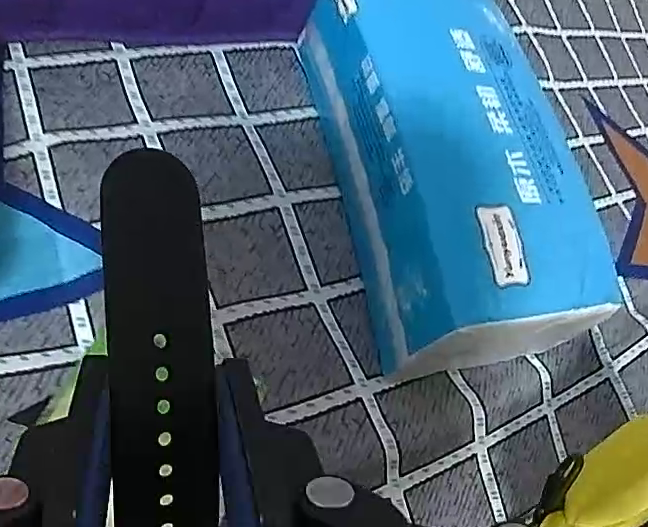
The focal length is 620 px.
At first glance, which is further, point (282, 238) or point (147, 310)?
point (282, 238)

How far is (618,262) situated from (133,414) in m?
0.28

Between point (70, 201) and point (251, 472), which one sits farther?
point (70, 201)

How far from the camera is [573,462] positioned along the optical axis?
0.17 metres

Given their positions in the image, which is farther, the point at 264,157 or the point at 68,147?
the point at 264,157

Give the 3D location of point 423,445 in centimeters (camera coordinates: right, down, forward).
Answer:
(3.9, 6.6, 21.8)

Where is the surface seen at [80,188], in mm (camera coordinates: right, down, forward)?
(-85, -26, 202)

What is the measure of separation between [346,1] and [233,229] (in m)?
0.10

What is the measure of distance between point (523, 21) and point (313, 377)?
27.8 centimetres

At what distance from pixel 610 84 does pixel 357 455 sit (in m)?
0.33

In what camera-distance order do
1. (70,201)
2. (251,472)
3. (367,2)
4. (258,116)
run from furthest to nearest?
(258,116) → (367,2) → (70,201) → (251,472)

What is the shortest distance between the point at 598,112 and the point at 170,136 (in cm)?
28.4

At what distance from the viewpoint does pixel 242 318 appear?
0.691 feet

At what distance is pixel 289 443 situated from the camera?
9.7 cm

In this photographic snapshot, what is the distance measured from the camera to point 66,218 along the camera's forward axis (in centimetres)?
19.7

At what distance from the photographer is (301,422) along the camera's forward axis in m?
0.20

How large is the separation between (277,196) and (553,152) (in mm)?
110

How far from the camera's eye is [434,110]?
0.687 ft

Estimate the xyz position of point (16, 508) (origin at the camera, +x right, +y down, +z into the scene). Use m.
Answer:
(-0.039, 0.034, 0.070)

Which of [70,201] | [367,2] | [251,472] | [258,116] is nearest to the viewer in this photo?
[251,472]

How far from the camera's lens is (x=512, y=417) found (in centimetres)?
23.9

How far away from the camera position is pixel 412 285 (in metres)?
0.20

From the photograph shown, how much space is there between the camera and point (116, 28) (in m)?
0.23
